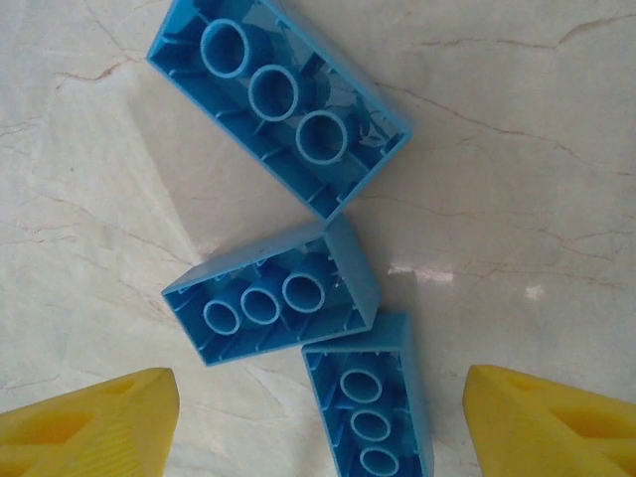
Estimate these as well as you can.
The sideways direction that takes the gripper away from the blue lego @ x=283, y=89 is right.
Sliding the blue lego @ x=283, y=89 over to the blue brick @ x=301, y=287 would move it in the image in this vertical direction: down.
